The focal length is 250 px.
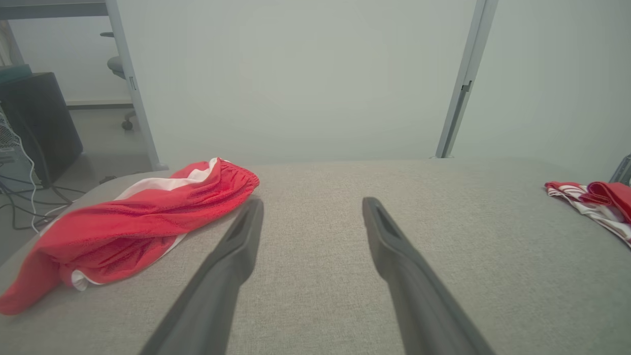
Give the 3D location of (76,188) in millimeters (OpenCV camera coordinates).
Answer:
(-1202, 52, 1216)

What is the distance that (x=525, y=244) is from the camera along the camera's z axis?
31.2 centimetres

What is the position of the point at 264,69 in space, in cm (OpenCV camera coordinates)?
(-14.5, -30.8, 72.3)

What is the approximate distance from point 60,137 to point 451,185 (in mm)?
1877

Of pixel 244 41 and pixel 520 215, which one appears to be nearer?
pixel 520 215

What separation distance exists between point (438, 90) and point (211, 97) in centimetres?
71.1

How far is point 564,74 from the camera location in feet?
2.734

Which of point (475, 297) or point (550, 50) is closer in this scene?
point (475, 297)

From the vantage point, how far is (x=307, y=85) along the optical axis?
0.758m

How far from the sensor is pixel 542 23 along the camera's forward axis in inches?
29.38

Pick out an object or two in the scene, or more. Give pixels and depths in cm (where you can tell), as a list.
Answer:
- dark cabinet [40,125]: 115.4 cm
- office chair [117,69]

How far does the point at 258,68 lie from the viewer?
72.0 cm

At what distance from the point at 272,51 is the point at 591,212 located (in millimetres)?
765

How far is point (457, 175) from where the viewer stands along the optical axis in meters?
0.481

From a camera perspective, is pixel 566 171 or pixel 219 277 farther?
pixel 566 171

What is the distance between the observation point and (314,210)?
365mm

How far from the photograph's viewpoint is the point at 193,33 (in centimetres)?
65.9

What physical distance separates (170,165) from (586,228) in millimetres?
1014
